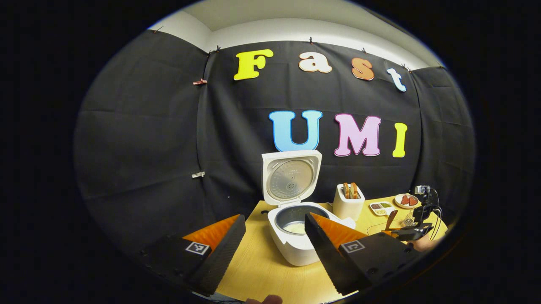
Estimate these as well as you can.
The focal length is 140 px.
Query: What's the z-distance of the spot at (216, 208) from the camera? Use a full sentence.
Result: The depth of the spot at (216, 208) is 0.903 m.
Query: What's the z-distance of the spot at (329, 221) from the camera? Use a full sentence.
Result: The depth of the spot at (329, 221) is 0.114 m.
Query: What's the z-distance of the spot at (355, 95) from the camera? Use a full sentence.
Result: The depth of the spot at (355, 95) is 0.695 m.
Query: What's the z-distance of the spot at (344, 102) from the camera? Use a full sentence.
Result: The depth of the spot at (344, 102) is 0.721 m.
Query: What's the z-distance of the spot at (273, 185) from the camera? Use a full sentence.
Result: The depth of the spot at (273, 185) is 0.495 m.
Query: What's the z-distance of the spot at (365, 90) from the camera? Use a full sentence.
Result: The depth of the spot at (365, 90) is 0.671 m.
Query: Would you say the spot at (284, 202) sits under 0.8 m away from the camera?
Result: Yep
